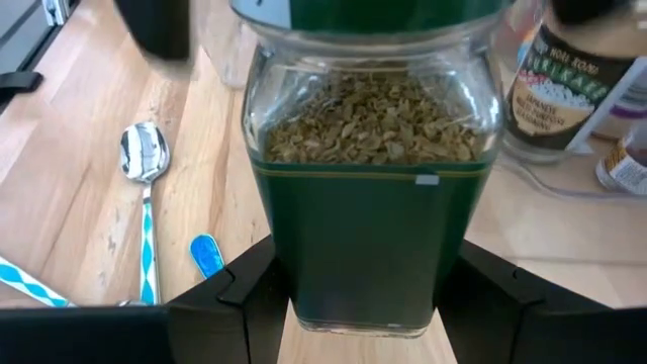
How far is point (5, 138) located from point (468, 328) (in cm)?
39.9

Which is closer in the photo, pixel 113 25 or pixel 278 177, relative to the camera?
pixel 278 177

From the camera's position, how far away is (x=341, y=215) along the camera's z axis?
0.064 metres

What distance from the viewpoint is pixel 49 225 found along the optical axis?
23.8 centimetres

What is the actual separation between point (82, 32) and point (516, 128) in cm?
48.4

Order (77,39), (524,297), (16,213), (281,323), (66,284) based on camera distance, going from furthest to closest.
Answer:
(77,39) → (16,213) → (66,284) → (281,323) → (524,297)

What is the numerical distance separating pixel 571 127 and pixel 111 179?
33.4 cm

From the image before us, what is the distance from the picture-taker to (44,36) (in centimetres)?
39.3

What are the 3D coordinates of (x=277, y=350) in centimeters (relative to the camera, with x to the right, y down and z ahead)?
(-1.2, 4.3, 8.3)

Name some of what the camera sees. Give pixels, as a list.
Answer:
- glass spice jar (369, 192)

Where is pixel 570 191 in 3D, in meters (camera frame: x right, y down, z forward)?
(0.171, 0.006, 0.227)

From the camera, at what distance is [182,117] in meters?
0.296

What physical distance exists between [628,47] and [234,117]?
26.8 cm

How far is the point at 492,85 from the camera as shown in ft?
0.180

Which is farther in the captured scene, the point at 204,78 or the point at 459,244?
the point at 204,78

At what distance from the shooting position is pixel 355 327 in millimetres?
91

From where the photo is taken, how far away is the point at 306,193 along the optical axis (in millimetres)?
62

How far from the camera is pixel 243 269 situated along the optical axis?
73 mm
